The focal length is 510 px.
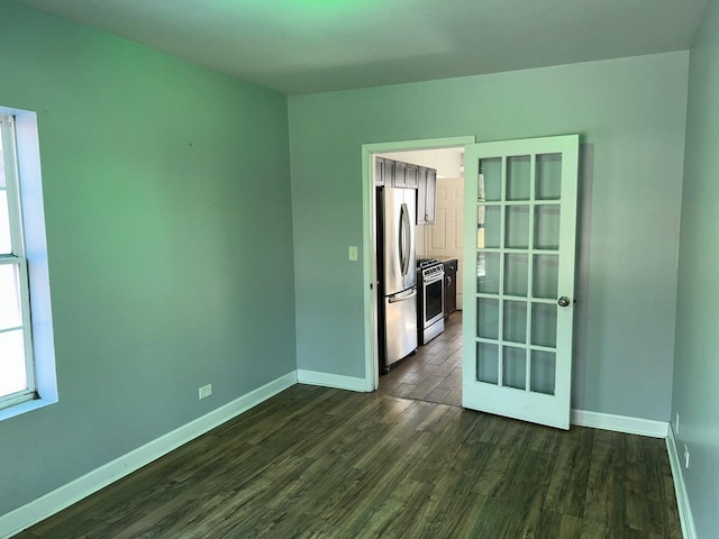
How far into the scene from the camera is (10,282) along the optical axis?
2.62m

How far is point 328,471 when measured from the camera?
312 cm

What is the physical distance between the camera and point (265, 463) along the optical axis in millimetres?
3229

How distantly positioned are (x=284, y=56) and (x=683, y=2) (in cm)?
219

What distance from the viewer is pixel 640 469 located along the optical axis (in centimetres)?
305

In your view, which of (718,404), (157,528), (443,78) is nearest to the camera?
(718,404)

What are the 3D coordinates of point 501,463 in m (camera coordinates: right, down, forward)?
(0.89, 1.21, 3.18)

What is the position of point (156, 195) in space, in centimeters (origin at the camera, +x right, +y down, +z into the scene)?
(-128, -46, 321)

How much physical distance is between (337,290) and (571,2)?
2.80 meters

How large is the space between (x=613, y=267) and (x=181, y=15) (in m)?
3.08

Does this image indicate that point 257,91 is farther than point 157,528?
Yes

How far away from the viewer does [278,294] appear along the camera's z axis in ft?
14.5

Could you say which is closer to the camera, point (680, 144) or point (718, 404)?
point (718, 404)

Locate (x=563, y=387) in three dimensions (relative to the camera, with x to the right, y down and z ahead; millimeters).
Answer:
(1437, 835, 3588)

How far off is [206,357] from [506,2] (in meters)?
2.90

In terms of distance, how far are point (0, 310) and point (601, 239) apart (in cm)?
365

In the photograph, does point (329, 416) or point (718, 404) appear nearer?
point (718, 404)

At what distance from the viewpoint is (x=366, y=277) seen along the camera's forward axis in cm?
437

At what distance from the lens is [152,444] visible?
3.26 meters

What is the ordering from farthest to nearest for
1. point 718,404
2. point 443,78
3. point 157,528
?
point 443,78, point 157,528, point 718,404

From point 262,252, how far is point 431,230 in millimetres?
4240

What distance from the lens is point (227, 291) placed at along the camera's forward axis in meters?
3.84

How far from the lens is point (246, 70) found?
3.60 meters
